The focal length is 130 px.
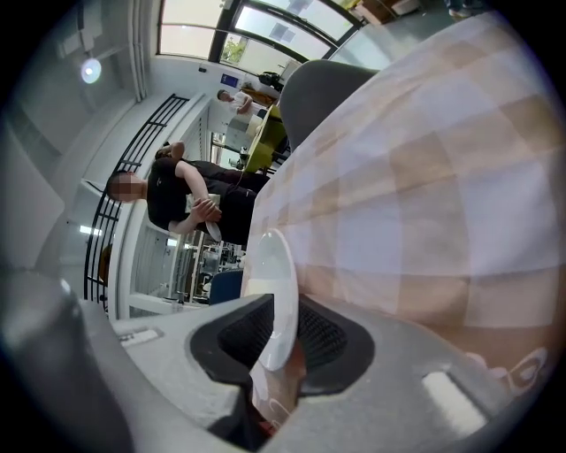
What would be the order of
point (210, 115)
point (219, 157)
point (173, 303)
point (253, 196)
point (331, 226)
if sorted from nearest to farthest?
1. point (331, 226)
2. point (253, 196)
3. point (173, 303)
4. point (210, 115)
5. point (219, 157)

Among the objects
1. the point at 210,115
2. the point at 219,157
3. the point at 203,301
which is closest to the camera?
the point at 203,301

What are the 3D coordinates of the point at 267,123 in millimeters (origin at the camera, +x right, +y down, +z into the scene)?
(-156, -961, 1053)

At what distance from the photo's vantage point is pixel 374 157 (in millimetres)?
69

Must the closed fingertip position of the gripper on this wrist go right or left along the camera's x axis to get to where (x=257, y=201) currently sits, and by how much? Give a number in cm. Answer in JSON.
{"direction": "left", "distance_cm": 5.4}

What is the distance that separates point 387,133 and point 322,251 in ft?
0.303

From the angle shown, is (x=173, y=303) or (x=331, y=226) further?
(x=173, y=303)

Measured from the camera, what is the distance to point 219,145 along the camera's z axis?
3984 mm

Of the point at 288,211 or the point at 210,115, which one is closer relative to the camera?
the point at 288,211

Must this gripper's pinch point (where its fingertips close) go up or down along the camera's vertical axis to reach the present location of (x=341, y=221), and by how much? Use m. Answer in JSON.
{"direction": "up", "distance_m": 0.057}

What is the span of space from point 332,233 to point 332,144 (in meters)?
0.084

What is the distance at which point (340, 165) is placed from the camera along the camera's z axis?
0.316ft

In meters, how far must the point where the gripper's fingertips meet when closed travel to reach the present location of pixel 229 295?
0.697

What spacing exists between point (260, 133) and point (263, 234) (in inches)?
46.39

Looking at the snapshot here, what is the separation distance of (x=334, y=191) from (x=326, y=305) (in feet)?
0.270

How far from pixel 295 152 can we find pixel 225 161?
5173 millimetres

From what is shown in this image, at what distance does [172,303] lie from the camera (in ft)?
5.719

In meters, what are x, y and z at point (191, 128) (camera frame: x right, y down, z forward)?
(-2.322, -2.466, 2.498)

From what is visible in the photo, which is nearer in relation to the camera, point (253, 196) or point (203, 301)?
point (253, 196)

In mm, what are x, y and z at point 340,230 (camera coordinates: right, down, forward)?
(37, 2, 86)

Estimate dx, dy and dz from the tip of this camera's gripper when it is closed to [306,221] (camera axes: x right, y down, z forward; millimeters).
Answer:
(27, -58, 15)

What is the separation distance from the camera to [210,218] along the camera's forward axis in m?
0.594

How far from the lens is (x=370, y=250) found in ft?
0.210

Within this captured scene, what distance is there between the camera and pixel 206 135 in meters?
3.698

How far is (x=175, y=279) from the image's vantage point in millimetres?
2023

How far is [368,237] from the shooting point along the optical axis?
0.219ft

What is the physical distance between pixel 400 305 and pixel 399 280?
0.012m
